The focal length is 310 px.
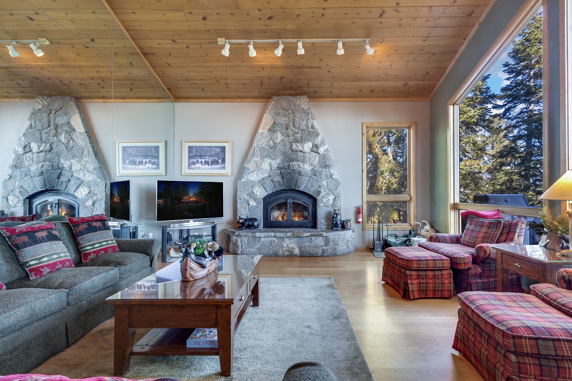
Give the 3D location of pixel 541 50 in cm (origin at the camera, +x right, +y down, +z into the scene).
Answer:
(255, -140, 306)

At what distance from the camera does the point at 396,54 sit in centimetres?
459

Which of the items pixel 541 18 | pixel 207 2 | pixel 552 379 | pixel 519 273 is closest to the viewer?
pixel 552 379

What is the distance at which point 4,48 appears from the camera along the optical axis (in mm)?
2559

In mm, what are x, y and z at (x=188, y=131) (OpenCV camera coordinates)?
(-1800, -1088, 5672)

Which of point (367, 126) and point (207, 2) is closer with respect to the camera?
point (207, 2)

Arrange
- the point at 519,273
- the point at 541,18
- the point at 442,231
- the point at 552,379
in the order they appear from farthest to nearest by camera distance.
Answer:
the point at 442,231
the point at 541,18
the point at 519,273
the point at 552,379

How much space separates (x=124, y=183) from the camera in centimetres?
435

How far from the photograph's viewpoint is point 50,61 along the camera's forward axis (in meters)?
3.15

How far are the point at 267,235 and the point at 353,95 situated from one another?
2.95m

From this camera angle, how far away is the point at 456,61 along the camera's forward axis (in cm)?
465

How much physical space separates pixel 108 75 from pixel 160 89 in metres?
1.16

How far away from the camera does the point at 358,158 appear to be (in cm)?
562

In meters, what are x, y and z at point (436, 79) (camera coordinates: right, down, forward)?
(2.53, -1.85, 5.14)

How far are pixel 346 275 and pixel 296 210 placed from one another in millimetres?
2026

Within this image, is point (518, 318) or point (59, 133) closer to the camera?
point (518, 318)

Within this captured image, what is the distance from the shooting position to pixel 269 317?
2.57m

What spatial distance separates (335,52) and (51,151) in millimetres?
3779

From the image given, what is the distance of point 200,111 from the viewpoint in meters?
5.69

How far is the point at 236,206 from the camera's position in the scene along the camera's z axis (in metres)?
5.64

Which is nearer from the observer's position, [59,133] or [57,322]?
[57,322]

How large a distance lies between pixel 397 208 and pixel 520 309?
403 centimetres

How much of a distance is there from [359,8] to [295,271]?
3.48 m
